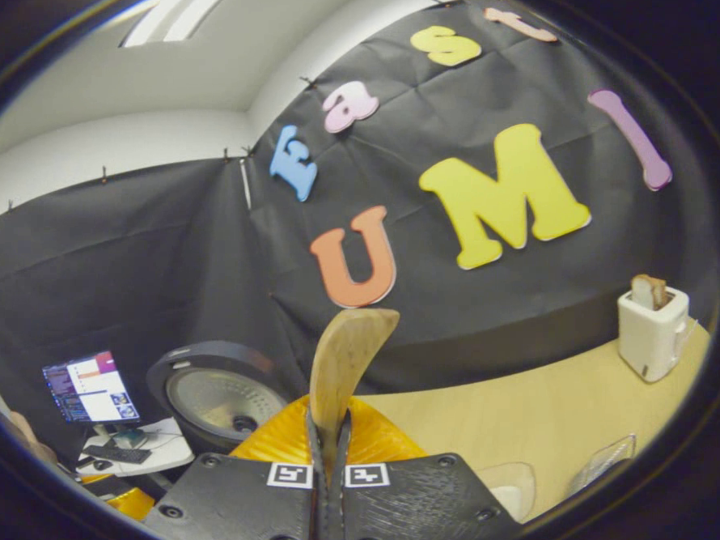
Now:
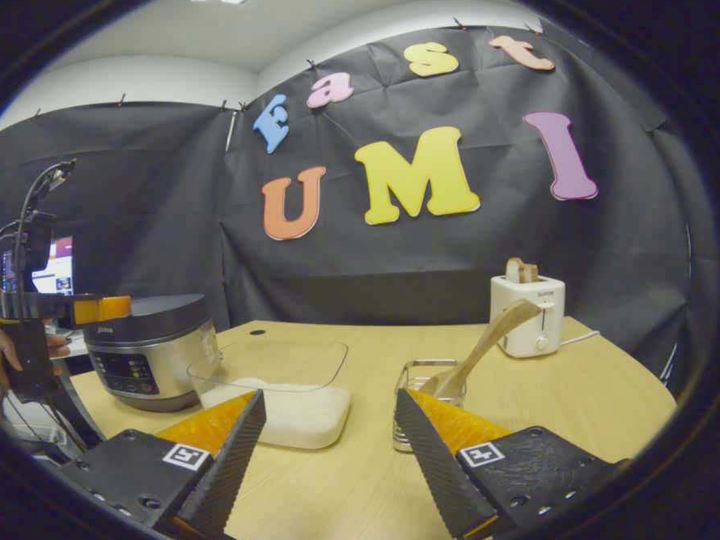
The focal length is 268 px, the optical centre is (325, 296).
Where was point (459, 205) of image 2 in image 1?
[569, 222]
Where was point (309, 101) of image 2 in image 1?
[328, 126]
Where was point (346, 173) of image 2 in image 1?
[415, 209]
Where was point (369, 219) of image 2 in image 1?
[464, 263]
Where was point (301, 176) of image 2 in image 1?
[355, 223]
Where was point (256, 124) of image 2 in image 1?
[272, 169]
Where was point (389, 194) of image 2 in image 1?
[482, 226]
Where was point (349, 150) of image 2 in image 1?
[409, 177]
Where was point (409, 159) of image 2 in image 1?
[493, 175]
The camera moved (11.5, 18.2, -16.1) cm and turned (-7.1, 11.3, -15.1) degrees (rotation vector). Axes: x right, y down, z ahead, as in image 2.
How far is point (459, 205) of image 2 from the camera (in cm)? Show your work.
Same point in image 1: (569, 222)
Lens distortion: too large to triangulate
Depth ≈ 61.8 cm
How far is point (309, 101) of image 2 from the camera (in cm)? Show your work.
Same point in image 1: (328, 126)
Lens distortion: too large to triangulate
Depth ≈ 87.1 cm
